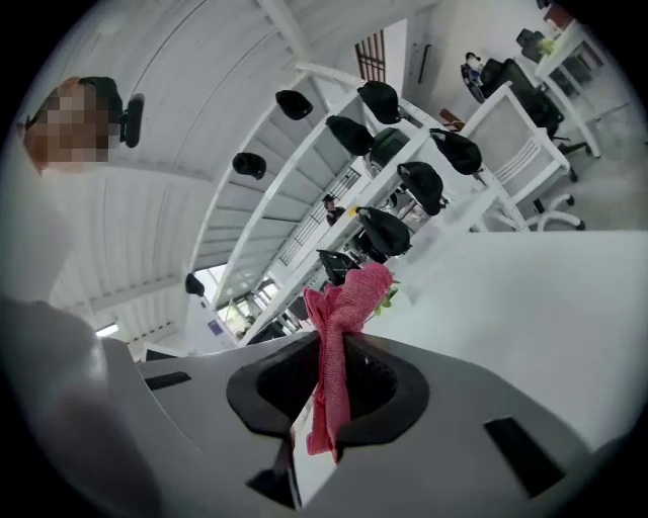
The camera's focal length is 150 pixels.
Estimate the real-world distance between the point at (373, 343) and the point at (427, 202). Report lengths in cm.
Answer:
61.9 cm.
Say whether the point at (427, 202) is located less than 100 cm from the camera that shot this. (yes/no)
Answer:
Yes.
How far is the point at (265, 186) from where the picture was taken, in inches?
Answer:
49.5 in.
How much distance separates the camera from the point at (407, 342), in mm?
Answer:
291 mm.
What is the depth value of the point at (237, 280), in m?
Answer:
1.193 m.
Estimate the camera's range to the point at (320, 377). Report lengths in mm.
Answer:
90 mm.
